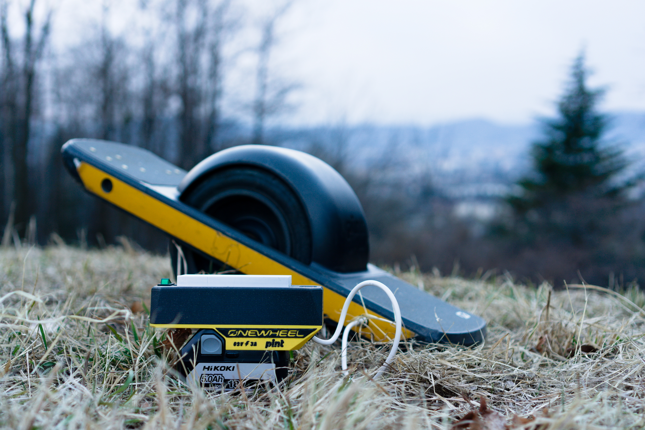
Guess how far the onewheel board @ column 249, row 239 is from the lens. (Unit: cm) 67.8 centimetres
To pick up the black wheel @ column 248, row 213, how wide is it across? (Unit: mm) 142 millimetres
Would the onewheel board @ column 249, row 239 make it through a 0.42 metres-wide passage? yes
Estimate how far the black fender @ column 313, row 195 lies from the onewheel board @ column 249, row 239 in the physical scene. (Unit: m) 0.100 metres
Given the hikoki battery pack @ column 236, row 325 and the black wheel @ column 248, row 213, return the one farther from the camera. the black wheel
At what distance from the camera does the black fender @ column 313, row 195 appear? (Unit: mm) 672 millimetres
